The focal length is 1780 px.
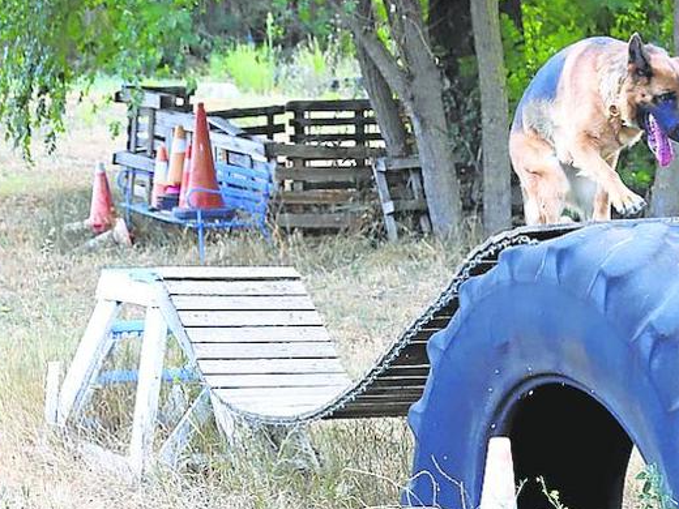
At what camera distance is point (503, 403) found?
18.2 feet

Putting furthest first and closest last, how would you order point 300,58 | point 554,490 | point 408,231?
1. point 300,58
2. point 408,231
3. point 554,490

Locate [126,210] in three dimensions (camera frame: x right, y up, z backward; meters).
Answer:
(-2.10, 0.43, -17.87)

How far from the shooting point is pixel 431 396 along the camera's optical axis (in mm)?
5827

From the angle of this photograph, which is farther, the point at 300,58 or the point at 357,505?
the point at 300,58

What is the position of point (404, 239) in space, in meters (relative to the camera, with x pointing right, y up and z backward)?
(0.60, 0.14, -16.66)

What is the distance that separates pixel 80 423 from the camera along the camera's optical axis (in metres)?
8.60

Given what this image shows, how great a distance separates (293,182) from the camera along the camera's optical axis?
56.0 ft

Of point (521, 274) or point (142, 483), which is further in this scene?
point (142, 483)

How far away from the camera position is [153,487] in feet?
24.9

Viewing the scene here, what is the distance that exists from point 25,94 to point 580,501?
1011cm

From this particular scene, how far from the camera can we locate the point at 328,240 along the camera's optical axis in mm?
16621

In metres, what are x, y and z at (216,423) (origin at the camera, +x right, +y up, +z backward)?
(-0.55, -0.75, -7.97)

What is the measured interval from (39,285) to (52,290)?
36 centimetres

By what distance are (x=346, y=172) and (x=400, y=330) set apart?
5203mm

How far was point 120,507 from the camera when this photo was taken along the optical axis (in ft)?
24.2

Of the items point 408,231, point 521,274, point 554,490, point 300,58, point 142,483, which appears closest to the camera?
point 521,274

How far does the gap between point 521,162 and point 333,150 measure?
11.0m

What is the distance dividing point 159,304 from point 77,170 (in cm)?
1710

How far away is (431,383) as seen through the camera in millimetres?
5825

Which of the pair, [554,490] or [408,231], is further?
[408,231]

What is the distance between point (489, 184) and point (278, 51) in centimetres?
2001

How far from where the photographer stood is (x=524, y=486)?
6.12 m
